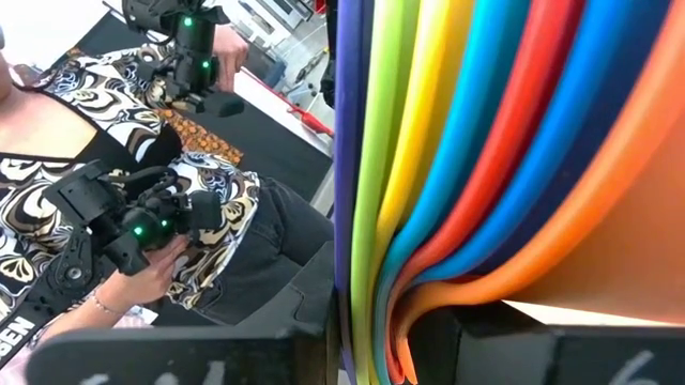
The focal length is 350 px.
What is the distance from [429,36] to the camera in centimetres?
5.2

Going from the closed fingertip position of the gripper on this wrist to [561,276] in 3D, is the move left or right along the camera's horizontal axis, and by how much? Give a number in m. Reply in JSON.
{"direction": "right", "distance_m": 0.032}

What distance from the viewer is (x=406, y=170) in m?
0.061

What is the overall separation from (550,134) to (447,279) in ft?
0.116

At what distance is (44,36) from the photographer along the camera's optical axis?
1865mm

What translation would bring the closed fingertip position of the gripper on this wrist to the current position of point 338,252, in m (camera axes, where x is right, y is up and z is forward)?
(-0.011, 0.006, -0.036)

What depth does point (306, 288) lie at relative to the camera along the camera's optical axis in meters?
0.072

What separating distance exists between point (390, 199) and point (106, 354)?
4.7 cm

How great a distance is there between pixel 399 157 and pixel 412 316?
3.8cm

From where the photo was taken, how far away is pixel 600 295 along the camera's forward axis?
69 millimetres

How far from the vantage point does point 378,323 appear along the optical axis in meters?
0.079

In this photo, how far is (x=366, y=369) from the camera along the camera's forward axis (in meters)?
0.084

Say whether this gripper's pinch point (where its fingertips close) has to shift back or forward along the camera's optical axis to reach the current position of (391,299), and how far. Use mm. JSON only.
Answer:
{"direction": "back", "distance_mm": 33}

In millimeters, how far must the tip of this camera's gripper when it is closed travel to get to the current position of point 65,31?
2510

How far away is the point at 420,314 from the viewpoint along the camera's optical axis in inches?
3.03

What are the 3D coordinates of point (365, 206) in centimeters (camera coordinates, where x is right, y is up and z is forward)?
(0.5, -0.3, 6.6)

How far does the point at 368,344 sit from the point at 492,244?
0.040m

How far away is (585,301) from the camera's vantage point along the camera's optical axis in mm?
69

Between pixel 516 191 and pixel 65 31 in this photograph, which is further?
pixel 65 31

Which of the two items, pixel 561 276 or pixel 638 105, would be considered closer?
pixel 638 105

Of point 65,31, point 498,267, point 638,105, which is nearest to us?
point 638,105

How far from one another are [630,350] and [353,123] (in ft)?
0.154

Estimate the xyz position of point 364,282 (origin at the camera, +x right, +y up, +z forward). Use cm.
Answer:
(0.5, -1.9, 7.3)

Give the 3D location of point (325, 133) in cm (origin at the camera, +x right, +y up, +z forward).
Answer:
(-11.0, 49.6, 288.3)

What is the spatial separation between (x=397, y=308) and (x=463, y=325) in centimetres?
2.2

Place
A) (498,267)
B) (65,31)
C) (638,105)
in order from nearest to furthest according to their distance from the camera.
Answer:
(638,105)
(498,267)
(65,31)

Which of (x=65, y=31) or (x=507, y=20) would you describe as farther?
(x=65, y=31)
